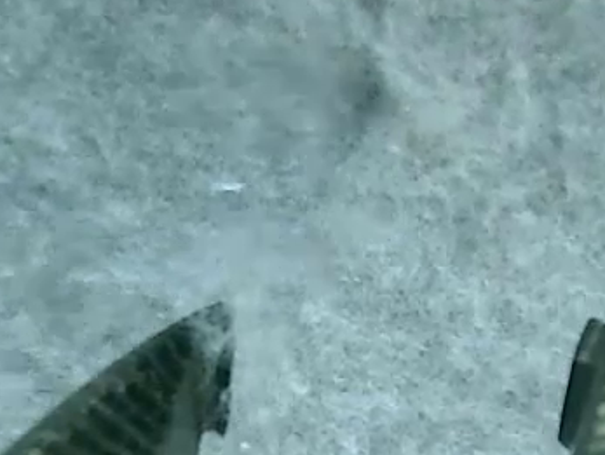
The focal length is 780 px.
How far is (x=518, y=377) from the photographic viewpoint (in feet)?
0.60

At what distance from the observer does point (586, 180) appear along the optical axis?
183 mm

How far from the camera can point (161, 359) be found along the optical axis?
0.369 ft

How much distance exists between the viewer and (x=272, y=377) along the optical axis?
178 millimetres

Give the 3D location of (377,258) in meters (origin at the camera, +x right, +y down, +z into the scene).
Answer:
(0.017, 0.007, 0.180)

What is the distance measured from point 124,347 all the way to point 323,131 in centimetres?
6.6

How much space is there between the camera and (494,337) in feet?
0.60

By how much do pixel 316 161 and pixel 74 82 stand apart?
0.06 m

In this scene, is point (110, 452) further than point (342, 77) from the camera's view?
No

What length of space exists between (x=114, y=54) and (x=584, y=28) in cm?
11.0

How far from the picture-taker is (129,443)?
0.324ft

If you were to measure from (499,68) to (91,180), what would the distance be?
9.7 centimetres

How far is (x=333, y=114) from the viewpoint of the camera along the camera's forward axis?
18.0cm

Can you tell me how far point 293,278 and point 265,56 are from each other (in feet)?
0.17

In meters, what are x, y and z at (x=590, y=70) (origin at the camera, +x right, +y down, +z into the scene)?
(0.067, -0.037, 0.183)

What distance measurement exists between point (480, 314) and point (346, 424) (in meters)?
0.04

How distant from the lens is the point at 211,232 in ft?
0.58

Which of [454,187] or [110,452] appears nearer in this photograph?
[110,452]

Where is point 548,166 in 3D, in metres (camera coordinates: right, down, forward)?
(0.057, -0.014, 0.182)

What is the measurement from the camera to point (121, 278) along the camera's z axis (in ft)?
0.58
